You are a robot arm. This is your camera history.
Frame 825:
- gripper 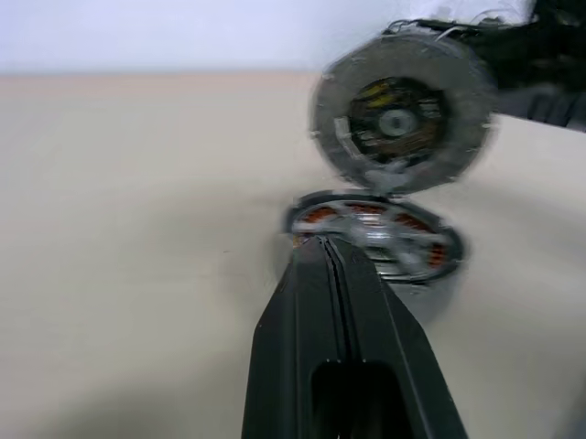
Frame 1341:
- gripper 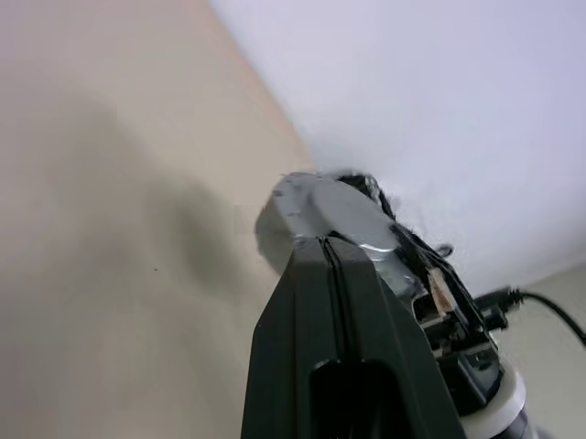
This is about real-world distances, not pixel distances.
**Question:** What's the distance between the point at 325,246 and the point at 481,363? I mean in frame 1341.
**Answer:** Approximately 135 mm.

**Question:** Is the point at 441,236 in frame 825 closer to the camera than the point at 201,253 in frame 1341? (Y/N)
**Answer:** Y.

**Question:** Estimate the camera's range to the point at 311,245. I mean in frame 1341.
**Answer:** Approximately 88 mm.

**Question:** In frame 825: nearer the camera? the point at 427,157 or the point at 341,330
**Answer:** The point at 341,330.

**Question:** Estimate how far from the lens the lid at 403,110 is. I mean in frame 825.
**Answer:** Approximately 159 mm.

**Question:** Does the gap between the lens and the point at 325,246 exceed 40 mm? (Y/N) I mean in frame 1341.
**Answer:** Y.

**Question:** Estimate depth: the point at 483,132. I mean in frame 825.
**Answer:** Approximately 153 mm.

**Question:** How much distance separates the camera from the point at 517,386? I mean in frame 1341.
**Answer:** Approximately 175 mm.

